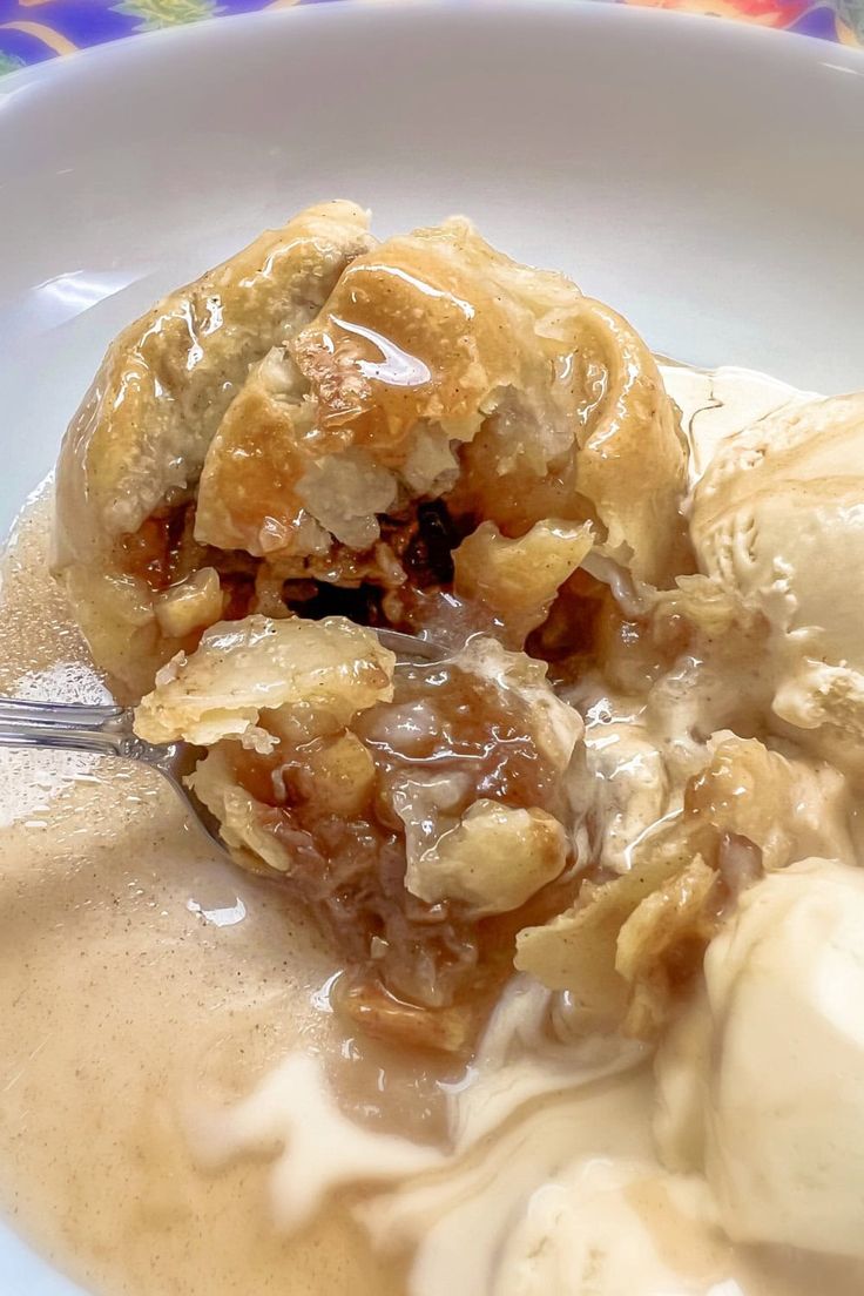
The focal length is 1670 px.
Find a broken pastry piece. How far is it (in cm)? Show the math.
Location: (362, 446)
Edges: (61, 487), (673, 410)
Span in the image = sqrt((673 - 61)**2 + (487 - 410)**2) = 617 px
Real span ~ 9.0 cm
Distance from the camera = focal length * real span / span in the image = 1670 * 9.0 / 617 = 24.4 cm
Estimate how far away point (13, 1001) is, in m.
0.244
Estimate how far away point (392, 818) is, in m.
0.239
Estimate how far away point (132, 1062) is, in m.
0.240
